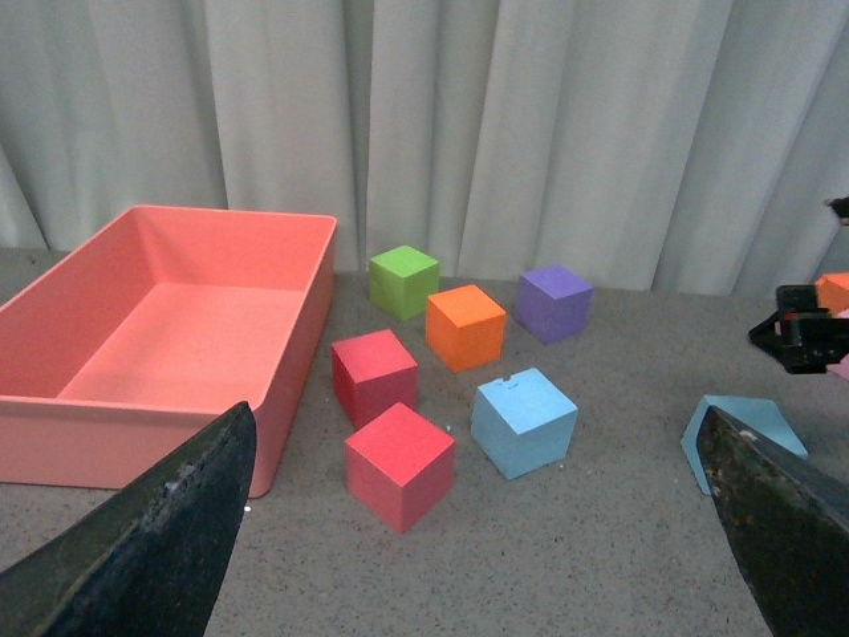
the marked blue block at (523, 417) left or right of hand ... right
the pink cube at (399, 458) offset left or right of the jaws (mm; use signs: + is left) ... 25
depth to the marked blue block at (523, 417) (mm) ... 420
Wrist camera up/down from the gripper axis toward the pink cube at (399, 458) ... down
forward distance from the jaw tips along the gripper's pointing direction to the pink cube at (399, 458) (mm) ... 202
